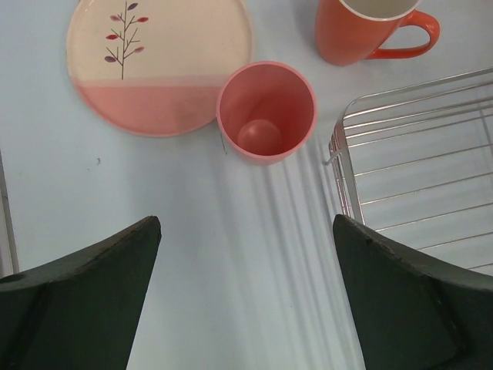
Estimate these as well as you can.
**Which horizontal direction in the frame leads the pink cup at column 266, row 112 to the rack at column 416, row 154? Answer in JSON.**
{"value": "right"}

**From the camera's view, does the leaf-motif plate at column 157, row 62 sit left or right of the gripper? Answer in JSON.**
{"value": "left"}

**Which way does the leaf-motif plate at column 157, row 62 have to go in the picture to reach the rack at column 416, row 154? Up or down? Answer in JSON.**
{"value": "down"}

